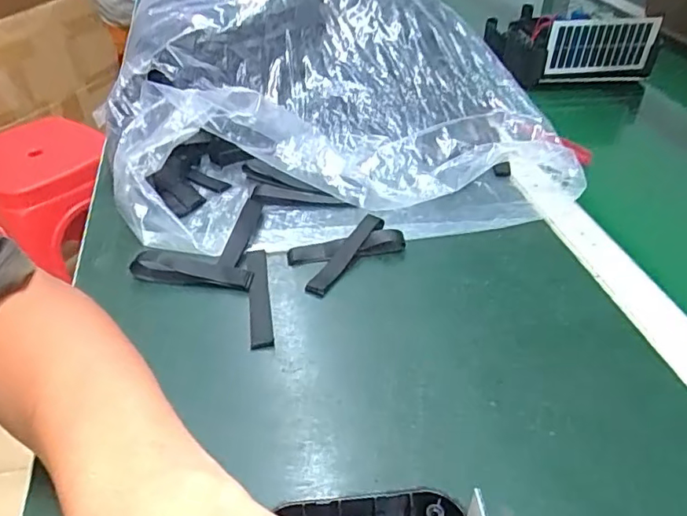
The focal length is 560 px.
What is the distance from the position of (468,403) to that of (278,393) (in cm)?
12.0

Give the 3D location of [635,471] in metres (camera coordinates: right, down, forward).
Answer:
(0.163, 0.119, 0.312)

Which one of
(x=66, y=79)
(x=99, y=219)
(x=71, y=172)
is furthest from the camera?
(x=66, y=79)

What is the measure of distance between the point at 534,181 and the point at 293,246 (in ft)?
0.81

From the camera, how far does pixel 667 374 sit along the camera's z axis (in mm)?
363

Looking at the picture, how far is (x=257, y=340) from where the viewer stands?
391 mm

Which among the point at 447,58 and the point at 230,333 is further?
the point at 447,58

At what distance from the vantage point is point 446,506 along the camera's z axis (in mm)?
244

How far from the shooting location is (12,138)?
4.082 ft

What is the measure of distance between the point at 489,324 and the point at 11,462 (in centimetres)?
112.7

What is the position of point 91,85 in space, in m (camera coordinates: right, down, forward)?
(-0.685, -0.469, 1.520)

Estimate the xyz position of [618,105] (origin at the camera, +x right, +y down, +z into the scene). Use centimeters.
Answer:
(37.3, -20.7, 75.9)

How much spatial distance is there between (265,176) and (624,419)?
0.37 m

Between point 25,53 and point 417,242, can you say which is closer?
point 417,242

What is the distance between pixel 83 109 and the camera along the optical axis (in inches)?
59.76

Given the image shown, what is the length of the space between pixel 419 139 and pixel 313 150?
11.9cm

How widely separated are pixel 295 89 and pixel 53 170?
2.719 feet

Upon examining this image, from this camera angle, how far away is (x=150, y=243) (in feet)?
1.58

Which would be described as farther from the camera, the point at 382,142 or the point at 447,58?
the point at 447,58

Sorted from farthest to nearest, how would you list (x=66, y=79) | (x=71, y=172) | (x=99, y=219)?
(x=66, y=79)
(x=71, y=172)
(x=99, y=219)

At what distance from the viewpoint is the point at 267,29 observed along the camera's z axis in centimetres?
65.1

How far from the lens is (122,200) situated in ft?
1.59

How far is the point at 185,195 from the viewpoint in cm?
53.4
